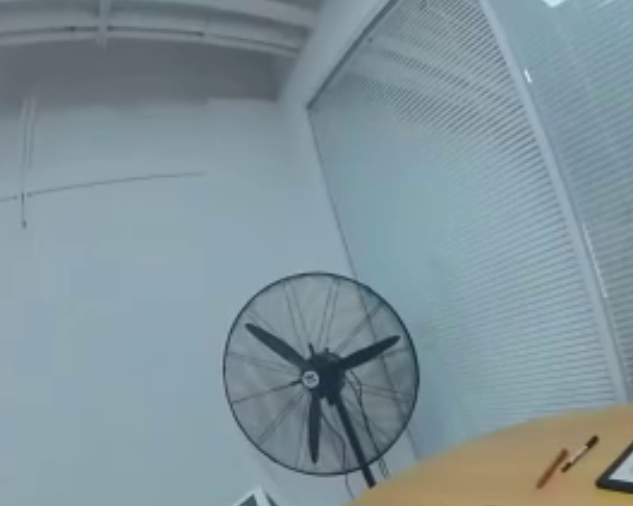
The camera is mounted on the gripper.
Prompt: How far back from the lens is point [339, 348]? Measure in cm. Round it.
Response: The depth is 136 centimeters.

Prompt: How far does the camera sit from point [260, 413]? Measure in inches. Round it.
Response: I'd say 54 inches.

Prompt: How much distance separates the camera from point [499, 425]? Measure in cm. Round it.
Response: Its depth is about 104 centimeters.

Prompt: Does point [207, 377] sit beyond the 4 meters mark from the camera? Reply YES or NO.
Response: NO

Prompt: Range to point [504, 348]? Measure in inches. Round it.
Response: That's 40 inches.

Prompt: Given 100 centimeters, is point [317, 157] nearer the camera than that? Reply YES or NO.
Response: NO

